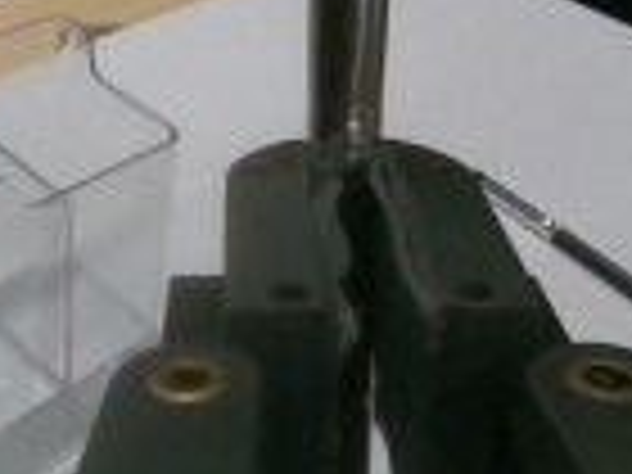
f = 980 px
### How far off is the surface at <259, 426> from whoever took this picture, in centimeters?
6.8 centimeters

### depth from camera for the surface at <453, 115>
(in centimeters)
49.2 centimeters

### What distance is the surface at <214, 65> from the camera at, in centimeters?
49.2 centimeters

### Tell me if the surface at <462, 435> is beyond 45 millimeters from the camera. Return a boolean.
true

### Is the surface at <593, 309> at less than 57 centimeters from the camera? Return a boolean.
true

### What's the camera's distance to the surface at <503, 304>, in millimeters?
79 millimeters

